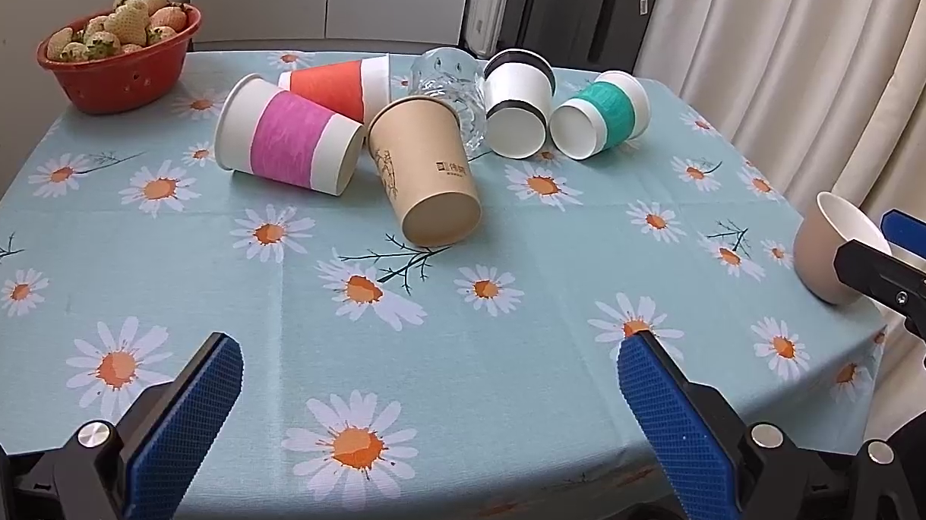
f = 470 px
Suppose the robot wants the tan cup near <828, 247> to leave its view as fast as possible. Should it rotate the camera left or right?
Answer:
left
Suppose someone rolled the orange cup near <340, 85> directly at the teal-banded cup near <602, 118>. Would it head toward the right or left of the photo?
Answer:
right
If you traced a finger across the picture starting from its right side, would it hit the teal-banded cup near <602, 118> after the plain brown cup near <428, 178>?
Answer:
no
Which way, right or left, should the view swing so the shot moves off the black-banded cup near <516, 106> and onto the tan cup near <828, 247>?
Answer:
right
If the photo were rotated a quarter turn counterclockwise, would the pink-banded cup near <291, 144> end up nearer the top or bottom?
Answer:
bottom
